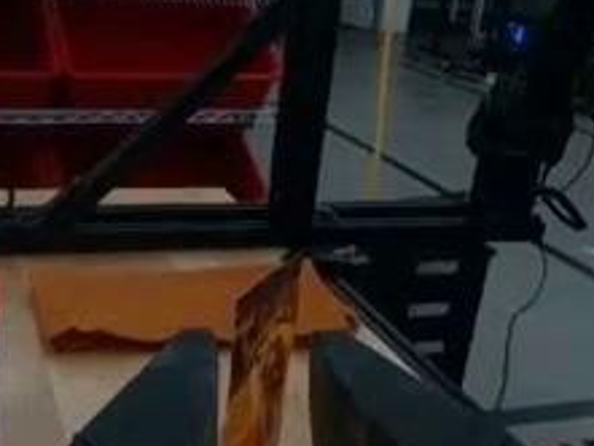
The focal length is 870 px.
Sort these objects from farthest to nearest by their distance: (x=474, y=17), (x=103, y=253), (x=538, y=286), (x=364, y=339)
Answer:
(x=474, y=17) > (x=538, y=286) > (x=103, y=253) > (x=364, y=339)

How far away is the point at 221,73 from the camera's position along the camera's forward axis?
2.467 feet

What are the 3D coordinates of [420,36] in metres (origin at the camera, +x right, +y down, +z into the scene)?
(0.661, -1.030, 4.916)

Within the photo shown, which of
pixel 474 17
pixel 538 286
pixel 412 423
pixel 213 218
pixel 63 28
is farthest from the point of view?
pixel 474 17

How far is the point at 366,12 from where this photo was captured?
4510 mm

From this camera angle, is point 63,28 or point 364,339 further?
point 63,28

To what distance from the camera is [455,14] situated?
487.8 cm

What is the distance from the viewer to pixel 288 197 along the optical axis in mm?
785

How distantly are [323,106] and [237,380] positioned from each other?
413 millimetres

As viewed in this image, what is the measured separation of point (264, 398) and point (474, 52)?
4756 mm

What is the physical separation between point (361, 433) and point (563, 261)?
3285 millimetres

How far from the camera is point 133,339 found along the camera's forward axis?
576 millimetres

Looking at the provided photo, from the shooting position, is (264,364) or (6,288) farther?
(6,288)

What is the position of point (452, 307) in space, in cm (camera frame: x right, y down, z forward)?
(15.0, 8.4, 88.6)

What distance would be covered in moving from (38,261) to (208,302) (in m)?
0.158

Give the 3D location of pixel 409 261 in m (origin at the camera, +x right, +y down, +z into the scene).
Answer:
(0.104, 0.037, 0.852)

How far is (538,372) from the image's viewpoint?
7.888ft

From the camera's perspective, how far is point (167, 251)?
75.0 centimetres

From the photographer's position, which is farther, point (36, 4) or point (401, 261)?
point (36, 4)

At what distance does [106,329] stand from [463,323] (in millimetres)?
433

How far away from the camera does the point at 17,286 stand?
0.647 meters

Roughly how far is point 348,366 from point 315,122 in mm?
684

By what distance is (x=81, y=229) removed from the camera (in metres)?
0.725
